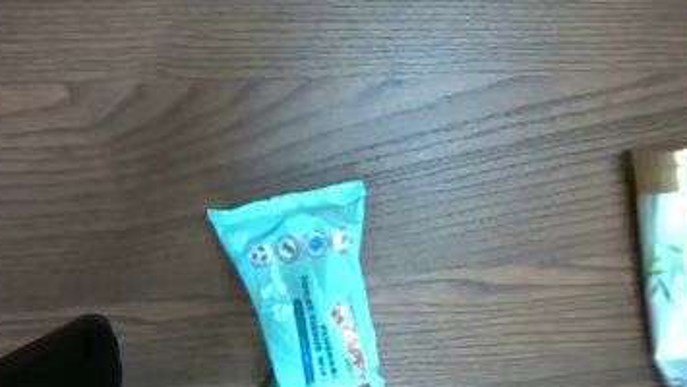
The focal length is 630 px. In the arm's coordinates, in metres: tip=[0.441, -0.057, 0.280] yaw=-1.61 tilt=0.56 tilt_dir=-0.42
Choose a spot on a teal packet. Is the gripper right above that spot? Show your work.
Teal packet: at (291, 235)
Spot straight below the gripper: (329, 215)
Gap right in the picture ≈ -0.021 m
Gap up in the picture ≈ -0.011 m
Picture right, in the arm's axes = (cos(yaw), sin(yaw)) = (cos(-1.61), sin(-1.61)) = (-0.039, -0.999)
Picture up, in the arm's axes = (-sin(yaw), cos(yaw)) = (0.999, -0.039)
Move = gap right × picture right + gap up × picture up = -0.021 × (-0.039, -0.999) + (-0.011) × (0.999, -0.039) = (-0.010, 0.021) m
New position = tip + move = (0.441, -0.057) + (-0.010, 0.021) = (0.431, -0.036) m
Length of the move = √((-0.010)² + 0.021²) = 0.023 m
Lined up (within 0.02 m)? 0.023 ≥ 0.02, so no
